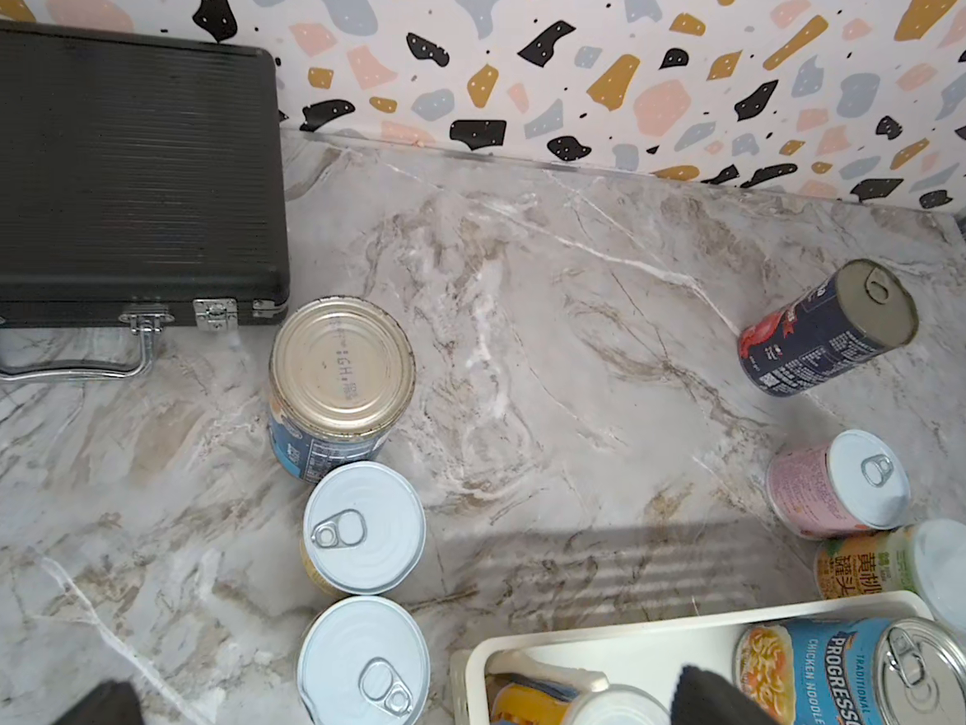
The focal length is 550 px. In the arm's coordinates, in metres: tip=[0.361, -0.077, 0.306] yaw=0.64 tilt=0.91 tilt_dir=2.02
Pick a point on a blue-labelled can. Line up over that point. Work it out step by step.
Blue-labelled can: pixel (876, 688)
Where the gripper would land: (309, 669)
Error right in the picture ≈ 0.320 m
Error up in the picture ≈ -0.012 m
Picture right, in the arm's axes = (cos(yaw), sin(yaw)) = (cos(0.64), sin(0.64)) = (0.802, 0.597)
Picture up, in the arm's axes = (-sin(yaw), cos(yaw)) = (-0.597, 0.802)
Move = error right × picture right + error up × picture up = 0.320 × (0.802, 0.597) + (-0.012) × (-0.597, 0.802) = (0.264, 0.181) m
Goal = tip + move = (0.361, -0.077) + (0.264, 0.181) = (0.625, 0.104) m
Length of the move = √(0.264² + 0.181²) = 0.320 m
Lined up already (within 0.02 m)? 0.320 ≥ 0.02, so no
